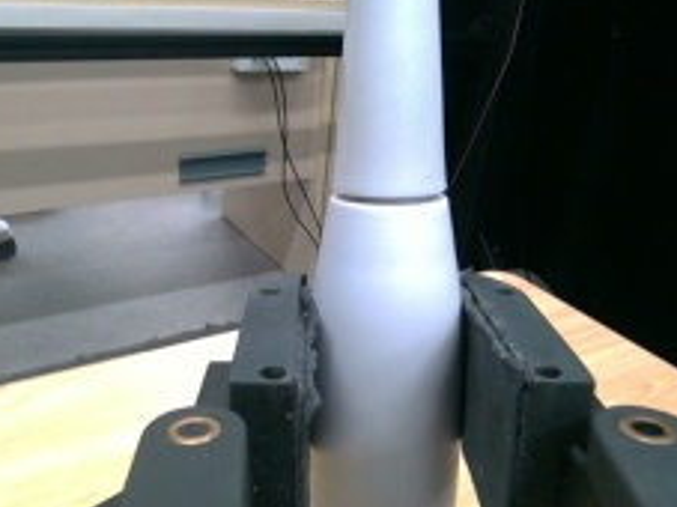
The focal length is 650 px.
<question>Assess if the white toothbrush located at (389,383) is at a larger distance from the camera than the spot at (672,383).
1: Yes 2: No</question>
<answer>2</answer>
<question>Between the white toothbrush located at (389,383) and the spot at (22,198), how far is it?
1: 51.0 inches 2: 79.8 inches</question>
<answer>1</answer>
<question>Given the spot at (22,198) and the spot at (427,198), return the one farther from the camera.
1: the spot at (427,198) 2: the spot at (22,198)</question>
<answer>2</answer>
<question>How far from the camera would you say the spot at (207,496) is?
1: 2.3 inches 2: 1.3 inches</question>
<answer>1</answer>
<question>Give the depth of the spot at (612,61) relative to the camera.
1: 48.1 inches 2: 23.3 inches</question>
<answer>1</answer>
